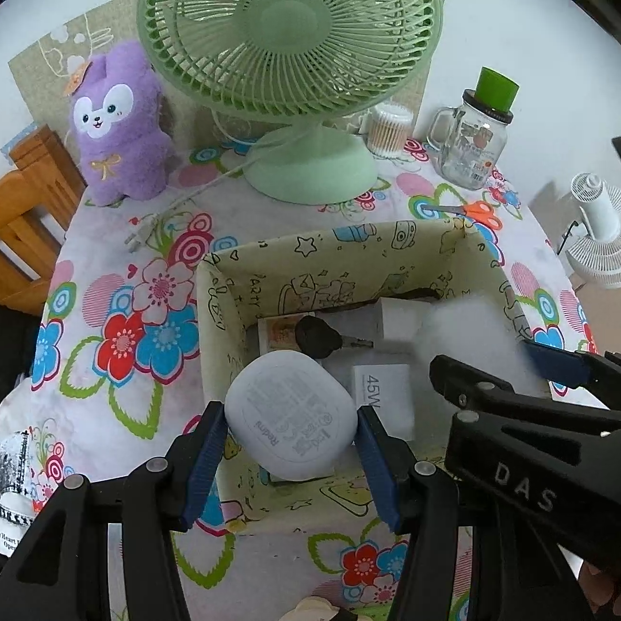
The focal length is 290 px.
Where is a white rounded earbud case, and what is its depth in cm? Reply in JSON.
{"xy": [290, 416], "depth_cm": 10.4}
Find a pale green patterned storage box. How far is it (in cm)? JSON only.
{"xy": [233, 287], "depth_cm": 18.9}
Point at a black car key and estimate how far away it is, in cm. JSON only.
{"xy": [317, 337], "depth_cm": 20.5}
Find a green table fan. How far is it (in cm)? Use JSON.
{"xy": [309, 163], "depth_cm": 30.9}
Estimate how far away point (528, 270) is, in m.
0.276
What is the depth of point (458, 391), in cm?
10.5
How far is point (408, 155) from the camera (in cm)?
36.1
